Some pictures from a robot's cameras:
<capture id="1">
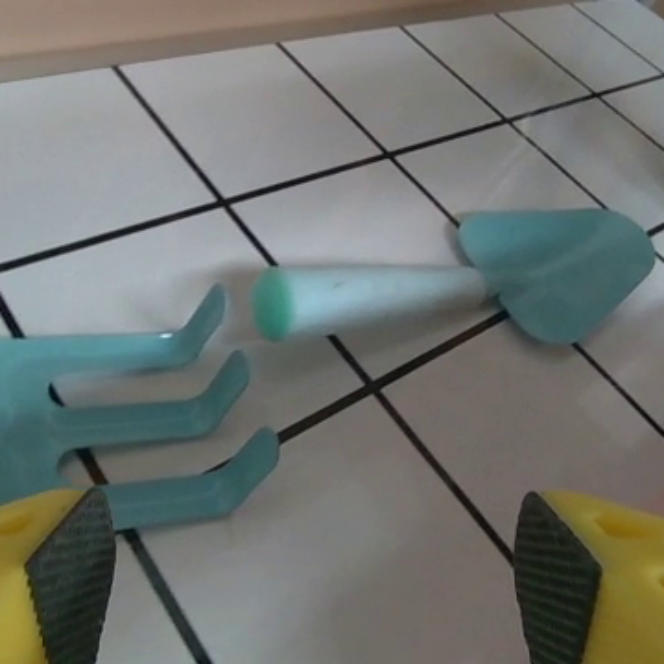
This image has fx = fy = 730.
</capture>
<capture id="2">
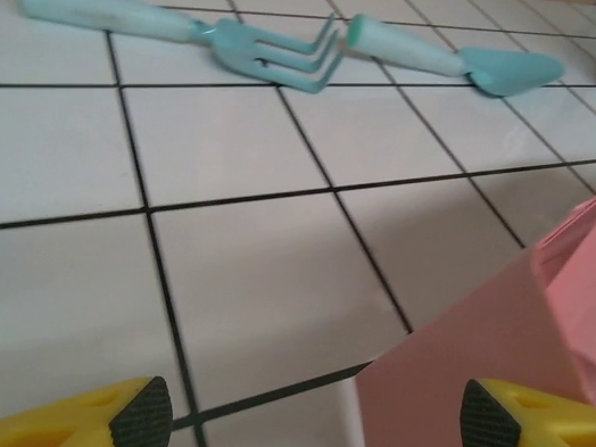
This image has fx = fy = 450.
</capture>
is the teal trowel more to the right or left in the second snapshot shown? right
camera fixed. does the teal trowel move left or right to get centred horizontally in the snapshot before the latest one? left
